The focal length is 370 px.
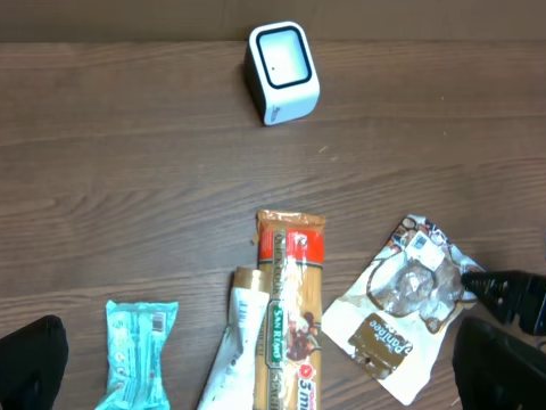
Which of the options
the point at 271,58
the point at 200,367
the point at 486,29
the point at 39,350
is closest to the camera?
the point at 39,350

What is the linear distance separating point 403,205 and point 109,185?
0.441 metres

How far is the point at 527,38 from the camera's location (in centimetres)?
77.2

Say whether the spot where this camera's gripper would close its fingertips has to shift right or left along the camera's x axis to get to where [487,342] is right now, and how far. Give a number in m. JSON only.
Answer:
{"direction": "right", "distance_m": 0.053}

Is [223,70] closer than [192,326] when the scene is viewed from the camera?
No

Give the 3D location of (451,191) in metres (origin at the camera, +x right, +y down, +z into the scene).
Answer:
(0.292, -0.021, 0.621)

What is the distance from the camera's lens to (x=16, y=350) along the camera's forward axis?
73mm

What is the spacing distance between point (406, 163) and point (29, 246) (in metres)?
0.569

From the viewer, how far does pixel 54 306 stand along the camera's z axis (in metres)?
0.438

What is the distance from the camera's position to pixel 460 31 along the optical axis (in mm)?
709

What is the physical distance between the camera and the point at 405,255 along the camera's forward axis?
55.4 cm

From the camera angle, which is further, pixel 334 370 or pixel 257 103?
pixel 257 103

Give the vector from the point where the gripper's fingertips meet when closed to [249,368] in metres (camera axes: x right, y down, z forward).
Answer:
(-0.021, 0.156, 0.332)

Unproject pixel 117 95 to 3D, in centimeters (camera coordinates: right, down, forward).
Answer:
(-23.4, -16.5, 54.3)

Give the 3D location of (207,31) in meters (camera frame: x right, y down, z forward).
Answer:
(-0.107, -0.283, 0.596)

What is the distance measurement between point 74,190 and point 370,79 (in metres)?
0.513

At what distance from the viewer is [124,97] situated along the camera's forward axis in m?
0.544

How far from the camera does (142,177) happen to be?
1.683 ft

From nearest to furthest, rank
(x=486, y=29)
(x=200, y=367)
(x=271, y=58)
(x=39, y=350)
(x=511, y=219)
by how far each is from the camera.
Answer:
(x=39, y=350) → (x=200, y=367) → (x=271, y=58) → (x=511, y=219) → (x=486, y=29)

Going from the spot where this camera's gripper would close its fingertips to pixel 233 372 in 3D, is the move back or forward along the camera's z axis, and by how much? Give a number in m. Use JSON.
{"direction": "forward", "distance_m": 0.327}

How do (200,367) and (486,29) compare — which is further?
(486,29)

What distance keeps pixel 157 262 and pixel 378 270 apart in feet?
1.020

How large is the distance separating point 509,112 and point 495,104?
3.0cm

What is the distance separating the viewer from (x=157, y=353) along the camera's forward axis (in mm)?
420

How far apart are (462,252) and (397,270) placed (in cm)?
12.7

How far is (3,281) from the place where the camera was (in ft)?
1.422

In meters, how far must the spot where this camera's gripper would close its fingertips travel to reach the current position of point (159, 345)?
0.376
